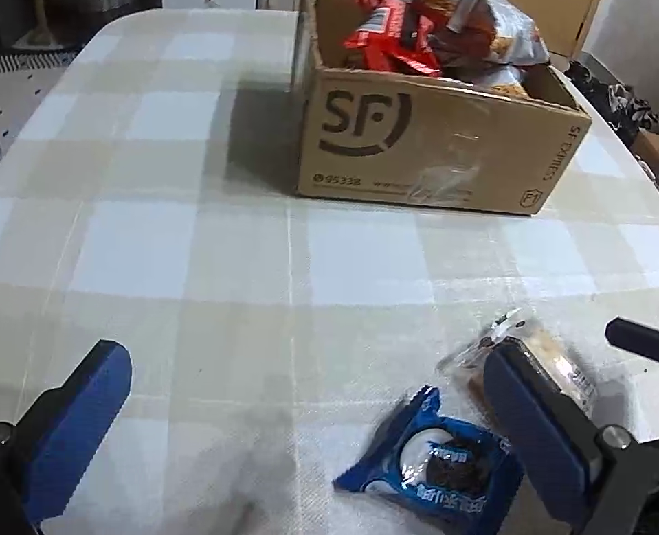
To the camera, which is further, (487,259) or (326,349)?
(487,259)

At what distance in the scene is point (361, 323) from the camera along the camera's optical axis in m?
0.236

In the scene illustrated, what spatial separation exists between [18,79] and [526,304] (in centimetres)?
163.3

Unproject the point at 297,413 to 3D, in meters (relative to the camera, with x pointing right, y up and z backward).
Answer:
(-0.015, -0.071, -0.198)

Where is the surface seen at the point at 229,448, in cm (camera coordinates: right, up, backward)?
(-4.5, -8.5, -18.2)

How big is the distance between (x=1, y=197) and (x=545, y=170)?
1.320ft

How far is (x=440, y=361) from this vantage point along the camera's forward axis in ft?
0.745

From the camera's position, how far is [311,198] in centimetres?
29.0

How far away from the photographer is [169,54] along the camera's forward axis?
401 millimetres

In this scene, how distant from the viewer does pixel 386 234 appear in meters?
0.280

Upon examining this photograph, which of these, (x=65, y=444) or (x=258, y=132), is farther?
(x=258, y=132)

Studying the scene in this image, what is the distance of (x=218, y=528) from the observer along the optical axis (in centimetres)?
15.8

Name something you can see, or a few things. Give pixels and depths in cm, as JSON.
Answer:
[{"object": "silvery bag", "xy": [484, 29], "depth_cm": 23.4}, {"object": "open cardboard box", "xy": [429, 143], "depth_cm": 25.0}, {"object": "cracker packet", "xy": [563, 365], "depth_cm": 22.1}]

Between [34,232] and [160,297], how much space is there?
10.9cm

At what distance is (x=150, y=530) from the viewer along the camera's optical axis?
5.91 inches

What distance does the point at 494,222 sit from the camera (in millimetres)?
306

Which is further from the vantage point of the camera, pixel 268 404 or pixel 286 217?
pixel 286 217

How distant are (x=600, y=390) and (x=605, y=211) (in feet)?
0.666
